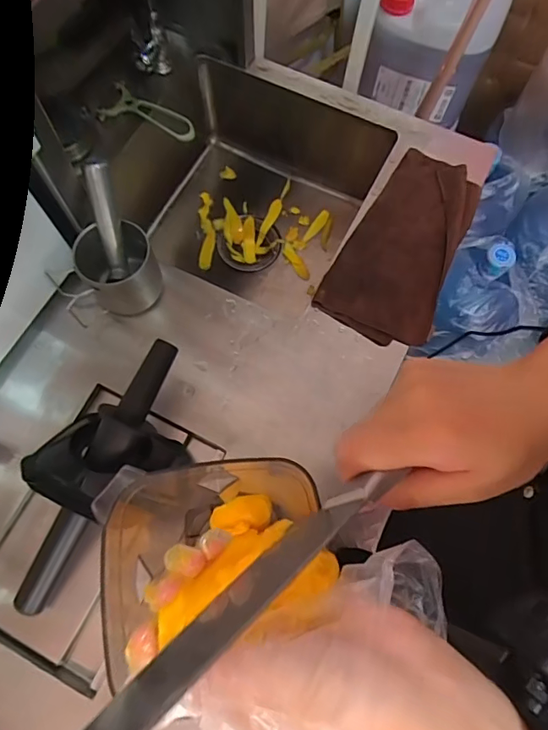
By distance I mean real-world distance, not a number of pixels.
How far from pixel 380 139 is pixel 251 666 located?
2.453 ft

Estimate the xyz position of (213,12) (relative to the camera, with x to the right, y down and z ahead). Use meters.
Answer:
(-0.089, -0.519, 0.708)

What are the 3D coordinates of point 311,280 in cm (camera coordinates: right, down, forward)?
(6.5, -14.5, 83.3)

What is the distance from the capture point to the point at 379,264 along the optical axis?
2.100 ft

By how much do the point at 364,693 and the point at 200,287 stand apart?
0.51 metres

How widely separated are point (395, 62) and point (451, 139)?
49.4cm

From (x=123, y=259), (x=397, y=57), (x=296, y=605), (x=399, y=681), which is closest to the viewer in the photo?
(x=399, y=681)

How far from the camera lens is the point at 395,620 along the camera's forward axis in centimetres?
21.1

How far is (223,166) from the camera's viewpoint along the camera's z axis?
91.3 centimetres

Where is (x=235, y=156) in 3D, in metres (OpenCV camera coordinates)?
(-0.073, -0.396, 0.915)

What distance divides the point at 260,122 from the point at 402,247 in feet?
1.25

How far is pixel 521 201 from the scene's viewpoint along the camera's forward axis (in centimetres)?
120.8

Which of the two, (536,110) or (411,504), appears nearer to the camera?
(411,504)

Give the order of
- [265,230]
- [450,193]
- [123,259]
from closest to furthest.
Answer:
[123,259] < [450,193] < [265,230]

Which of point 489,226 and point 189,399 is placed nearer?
point 189,399

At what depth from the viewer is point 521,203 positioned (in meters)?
1.21

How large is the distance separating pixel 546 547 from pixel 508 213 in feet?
3.52

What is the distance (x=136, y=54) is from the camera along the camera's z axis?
0.69 meters

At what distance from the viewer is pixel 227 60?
2.589 ft

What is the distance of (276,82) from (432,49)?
0.49m

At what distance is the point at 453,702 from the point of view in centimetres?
19.0

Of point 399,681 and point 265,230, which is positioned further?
point 265,230

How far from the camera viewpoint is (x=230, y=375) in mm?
590
